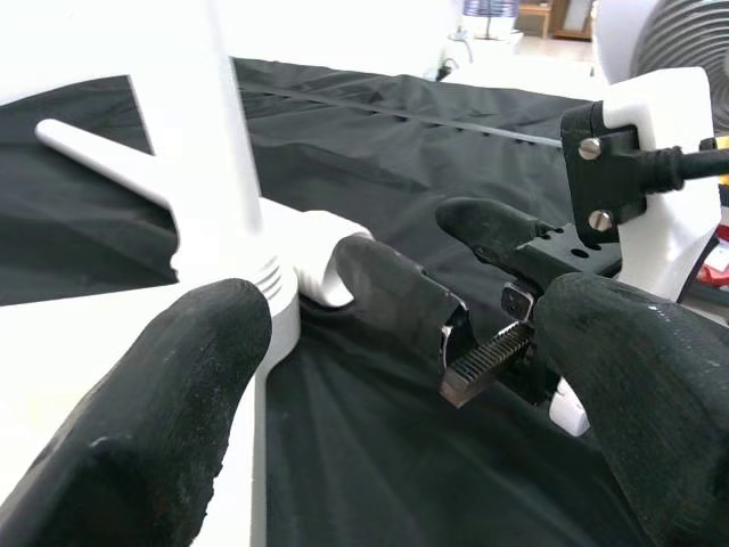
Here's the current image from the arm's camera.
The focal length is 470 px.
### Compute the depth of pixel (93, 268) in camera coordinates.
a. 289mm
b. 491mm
a

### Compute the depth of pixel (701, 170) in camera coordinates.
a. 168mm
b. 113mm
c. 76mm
b

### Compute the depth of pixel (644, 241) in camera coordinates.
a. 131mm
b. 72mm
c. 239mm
a

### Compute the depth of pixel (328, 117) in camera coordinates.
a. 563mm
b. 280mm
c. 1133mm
a

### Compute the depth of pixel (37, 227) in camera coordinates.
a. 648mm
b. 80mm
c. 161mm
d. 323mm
d

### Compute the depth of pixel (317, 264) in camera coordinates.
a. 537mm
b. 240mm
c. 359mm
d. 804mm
b

